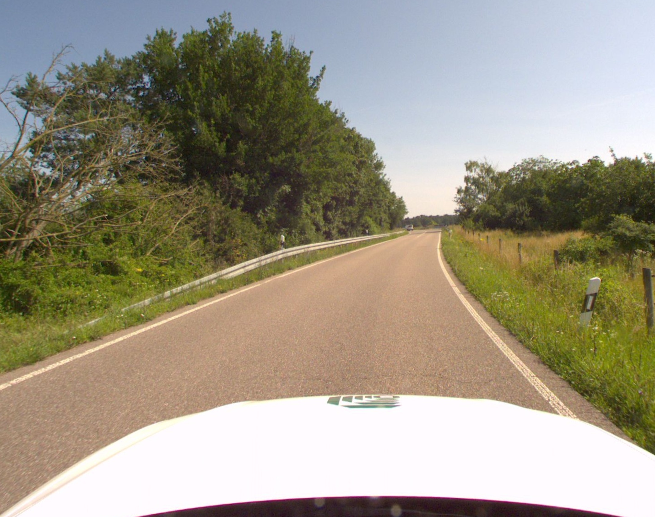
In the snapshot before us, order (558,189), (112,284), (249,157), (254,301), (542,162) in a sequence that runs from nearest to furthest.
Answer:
(254,301), (112,284), (249,157), (558,189), (542,162)

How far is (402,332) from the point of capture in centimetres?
647

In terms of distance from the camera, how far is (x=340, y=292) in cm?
1049

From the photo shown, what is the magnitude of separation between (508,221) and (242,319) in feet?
214

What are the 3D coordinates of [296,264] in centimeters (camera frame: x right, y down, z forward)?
(-119, 22, 1749)

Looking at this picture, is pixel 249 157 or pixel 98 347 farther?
pixel 249 157

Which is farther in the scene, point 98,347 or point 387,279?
point 387,279

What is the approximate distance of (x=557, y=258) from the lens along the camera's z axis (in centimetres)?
1181

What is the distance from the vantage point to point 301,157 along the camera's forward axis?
20667 millimetres

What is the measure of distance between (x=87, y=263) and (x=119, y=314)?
17.2ft

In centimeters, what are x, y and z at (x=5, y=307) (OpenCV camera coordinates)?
(-601, 88, 885)

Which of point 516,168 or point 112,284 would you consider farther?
point 516,168

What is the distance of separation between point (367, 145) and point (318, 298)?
36.7m

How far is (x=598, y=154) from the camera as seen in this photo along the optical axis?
5156cm

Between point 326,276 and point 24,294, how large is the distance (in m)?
7.64

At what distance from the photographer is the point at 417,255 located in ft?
74.0

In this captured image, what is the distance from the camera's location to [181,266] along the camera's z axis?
13.8 meters

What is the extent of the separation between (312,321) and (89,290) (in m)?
5.38

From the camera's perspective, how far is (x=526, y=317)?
6398 mm

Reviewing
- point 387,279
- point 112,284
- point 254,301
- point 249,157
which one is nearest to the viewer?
point 254,301

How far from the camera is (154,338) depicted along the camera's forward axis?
21.4 ft

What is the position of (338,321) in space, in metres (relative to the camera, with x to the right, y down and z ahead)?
(0.20, 1.00, 7.32)

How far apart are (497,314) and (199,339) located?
15.6ft
